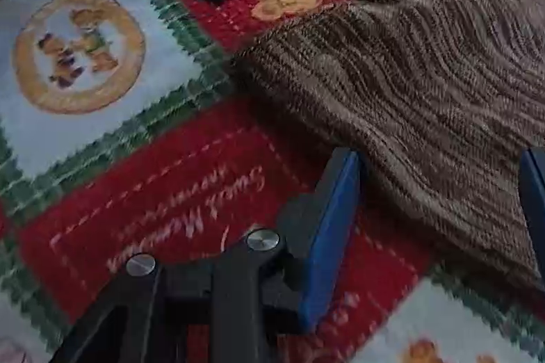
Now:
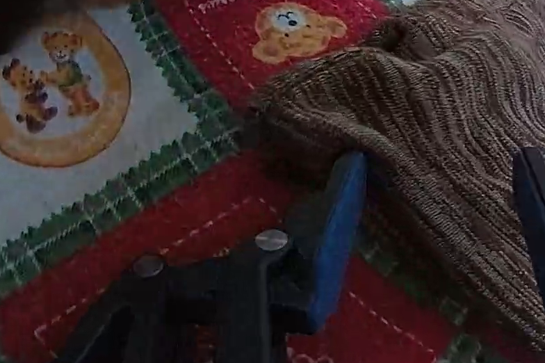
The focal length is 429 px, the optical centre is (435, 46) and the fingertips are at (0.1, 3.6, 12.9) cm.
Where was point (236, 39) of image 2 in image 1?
[238, 3]
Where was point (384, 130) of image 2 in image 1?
[365, 69]
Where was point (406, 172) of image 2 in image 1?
[382, 97]
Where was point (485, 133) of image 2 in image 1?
[465, 68]
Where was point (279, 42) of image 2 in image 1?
[277, 2]
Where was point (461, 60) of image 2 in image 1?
[435, 2]
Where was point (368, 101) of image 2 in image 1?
[347, 46]
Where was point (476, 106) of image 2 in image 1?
[453, 44]
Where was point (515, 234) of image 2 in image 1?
[504, 162]
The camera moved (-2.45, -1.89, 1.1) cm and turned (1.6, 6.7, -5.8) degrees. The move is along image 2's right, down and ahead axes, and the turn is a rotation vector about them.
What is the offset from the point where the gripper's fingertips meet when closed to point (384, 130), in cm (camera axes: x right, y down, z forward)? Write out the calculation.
Same point in image 1: (365, 69)
Lens distortion: small
With the camera's turn undone = (365, 69) rotated by (-1.6, -6.7, 5.8) degrees = (310, 72)
Shift in x = 310 - 384 = -74 px
Pixels from centre = 310 - 435 = -125 px
Depth = (focal length · move right - pixels from centre · move ahead) / shift = (429 · (-2.45) - (-125) · 1.1) / (-74) = (-1051.05 - (-137.5)) / (-74) = -913.55 / (-74) = 12.3 cm
Right of the camera = (x - centre x) · depth / focal length = (384 - 435) · 12.3 / 429 = -1.5 cm
Down from the camera = (y - centre y) · depth / focal length = (130 - 46) · 12.3 / 429 = 2.4 cm
From the fingertips = (right, down, depth) - fingertips = (-1.5, 2.4, 12.3) - (0.1, 3.6, 12.9) = (-1.6, -1.2, -0.6) cm
Between the fingers? maybe
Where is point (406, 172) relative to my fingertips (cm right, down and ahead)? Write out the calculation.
Same point in image 1: (382, 97)
Lens distortion: small
With the camera's turn undone = (382, 97) rotated by (-1.6, -6.7, 5.8) degrees = (324, 102)
Shift in x = 324 - 406 = -82 px
Pixels from centre = 324 - 435 = -111 px
Depth = (focal length · move right - pixels from centre · move ahead) / shift = (429 · (-2.45) - (-111) · 1.1) / (-82) = (-1051.05 - (-122.1)) / (-82) = -928.95 / (-82) = 11.3 cm
Right of the camera = (x - centre x) · depth / focal length = (406 - 435) · 11.3 / 429 = -0.8 cm
Down from the camera = (y - centre y) · depth / focal length = (172 - 46) · 11.3 / 429 = 3.3 cm
From the fingertips = (right, down, depth) - fingertips = (-0.8, 3.3, 11.3) - (0.1, 3.6, 12.9) = (-0.9, -0.3, -1.6) cm
Between the fingers? yes
